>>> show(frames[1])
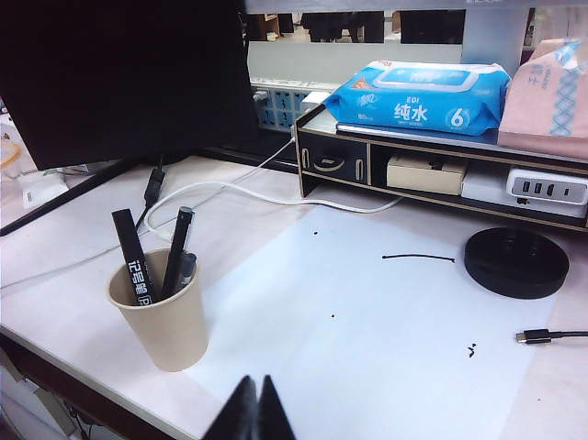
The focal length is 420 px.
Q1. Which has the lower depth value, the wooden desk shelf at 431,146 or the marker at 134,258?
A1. marker

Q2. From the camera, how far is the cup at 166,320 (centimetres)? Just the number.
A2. 34.2

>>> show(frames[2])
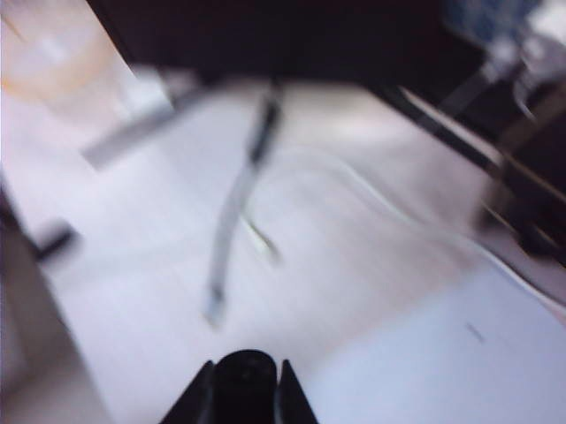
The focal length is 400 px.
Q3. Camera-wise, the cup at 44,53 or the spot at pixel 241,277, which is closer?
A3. spot at pixel 241,277

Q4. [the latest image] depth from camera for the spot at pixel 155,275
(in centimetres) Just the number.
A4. 41.4

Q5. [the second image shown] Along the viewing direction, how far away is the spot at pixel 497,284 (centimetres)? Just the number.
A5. 34.9

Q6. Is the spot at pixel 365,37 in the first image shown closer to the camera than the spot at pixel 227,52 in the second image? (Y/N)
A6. N.

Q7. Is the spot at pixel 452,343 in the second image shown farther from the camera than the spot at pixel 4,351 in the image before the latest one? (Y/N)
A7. N.

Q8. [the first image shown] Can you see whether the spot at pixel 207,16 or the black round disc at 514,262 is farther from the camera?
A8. spot at pixel 207,16

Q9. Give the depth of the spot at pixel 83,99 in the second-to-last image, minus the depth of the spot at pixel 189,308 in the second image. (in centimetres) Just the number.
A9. 23.3

